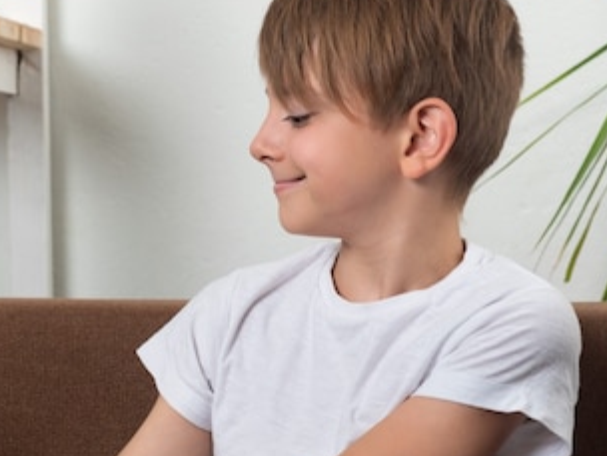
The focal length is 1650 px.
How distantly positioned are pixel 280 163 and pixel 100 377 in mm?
252

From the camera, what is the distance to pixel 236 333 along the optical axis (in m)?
1.27

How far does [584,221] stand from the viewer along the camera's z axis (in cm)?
231

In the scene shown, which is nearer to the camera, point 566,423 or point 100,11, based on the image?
point 566,423

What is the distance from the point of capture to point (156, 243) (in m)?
2.33

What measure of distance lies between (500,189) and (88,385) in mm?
1068

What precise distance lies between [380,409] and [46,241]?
1174 mm

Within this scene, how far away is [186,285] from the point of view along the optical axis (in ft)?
7.64

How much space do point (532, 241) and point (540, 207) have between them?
48mm

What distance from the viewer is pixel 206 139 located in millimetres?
2312

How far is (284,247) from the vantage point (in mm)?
2316

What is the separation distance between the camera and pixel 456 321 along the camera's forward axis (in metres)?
1.16

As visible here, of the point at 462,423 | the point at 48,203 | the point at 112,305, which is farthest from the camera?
the point at 48,203

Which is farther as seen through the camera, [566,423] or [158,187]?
[158,187]

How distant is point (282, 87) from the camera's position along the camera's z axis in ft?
3.99

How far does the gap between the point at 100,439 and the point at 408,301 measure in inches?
11.7

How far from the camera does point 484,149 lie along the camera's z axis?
1245mm

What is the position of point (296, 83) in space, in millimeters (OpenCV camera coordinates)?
(-5, -106, 1212)

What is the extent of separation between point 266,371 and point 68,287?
1152 mm

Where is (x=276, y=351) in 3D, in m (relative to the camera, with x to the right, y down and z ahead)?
(-0.02, 0.09, 1.24)

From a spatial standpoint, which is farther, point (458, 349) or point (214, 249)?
point (214, 249)

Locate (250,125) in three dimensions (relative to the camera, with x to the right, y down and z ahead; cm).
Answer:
(-7, -14, 230)

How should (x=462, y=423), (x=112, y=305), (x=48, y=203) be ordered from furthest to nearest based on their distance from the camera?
(x=48, y=203), (x=112, y=305), (x=462, y=423)
